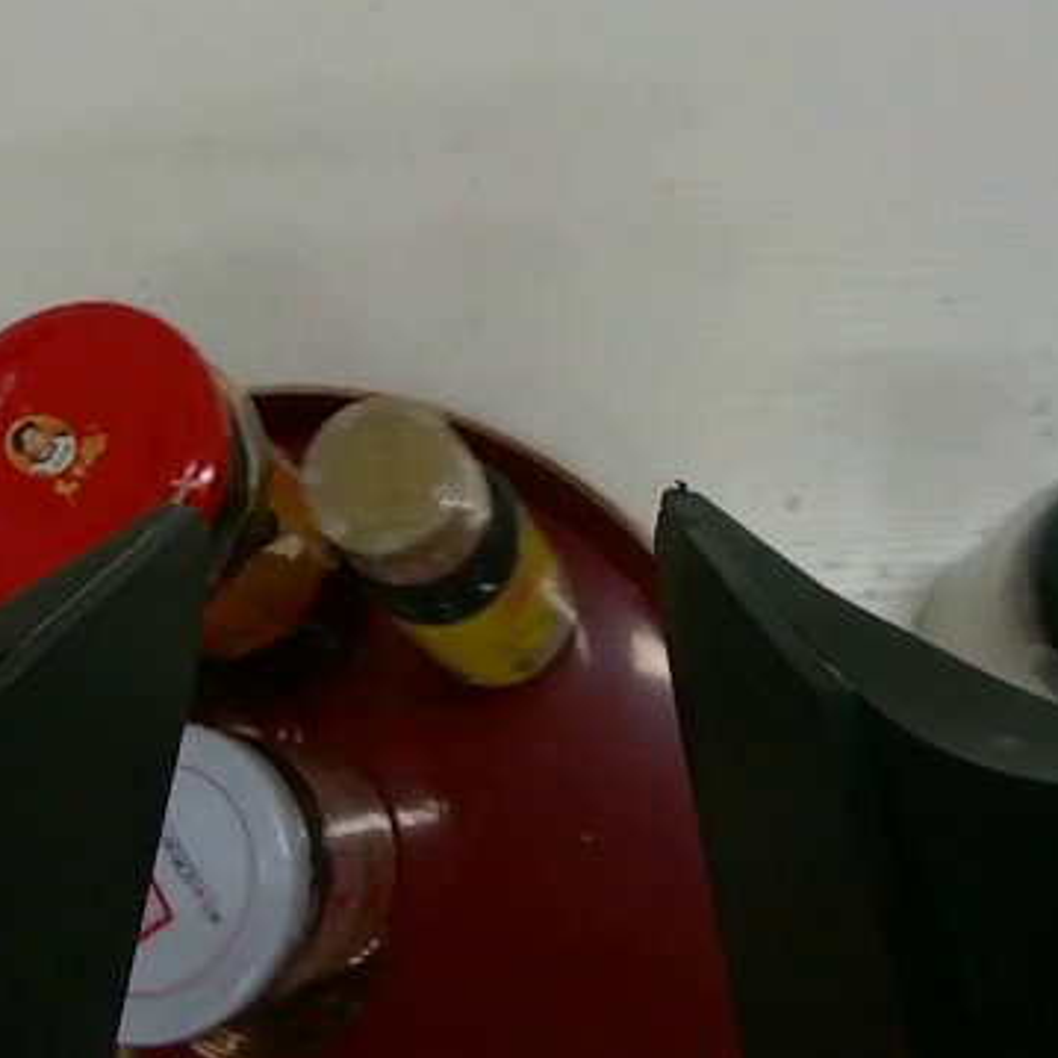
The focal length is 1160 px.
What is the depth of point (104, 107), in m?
0.431
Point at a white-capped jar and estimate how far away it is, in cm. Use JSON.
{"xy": [275, 864], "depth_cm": 23.4}
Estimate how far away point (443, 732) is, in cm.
33.1
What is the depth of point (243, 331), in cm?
38.9
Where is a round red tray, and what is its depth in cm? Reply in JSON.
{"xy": [552, 941], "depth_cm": 30.7}
